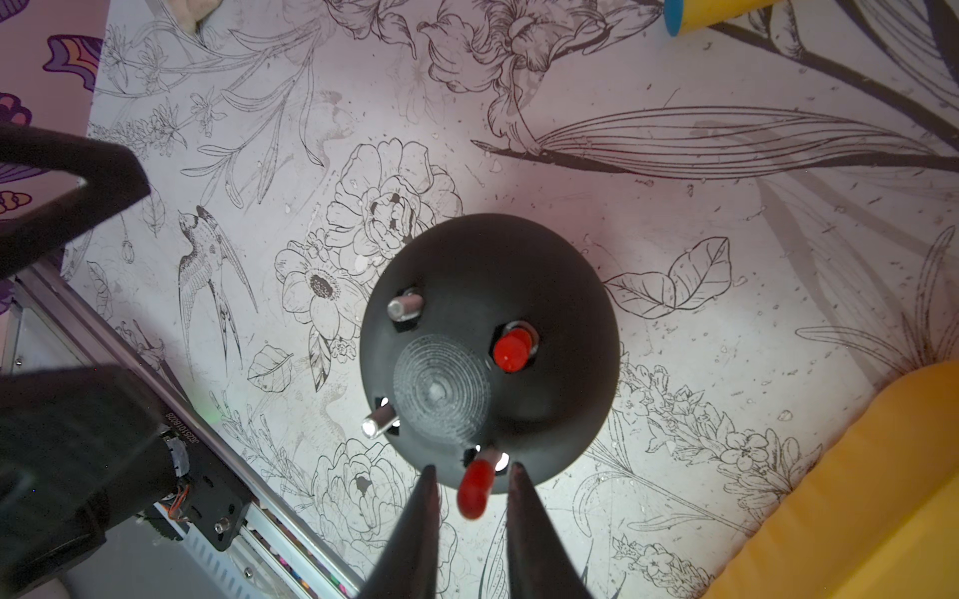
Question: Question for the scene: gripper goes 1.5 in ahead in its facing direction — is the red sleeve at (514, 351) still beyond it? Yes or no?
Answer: No

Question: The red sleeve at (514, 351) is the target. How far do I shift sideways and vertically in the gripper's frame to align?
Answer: 0.5 in right, 1.2 in up

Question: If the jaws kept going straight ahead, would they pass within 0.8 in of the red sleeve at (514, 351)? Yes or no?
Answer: No

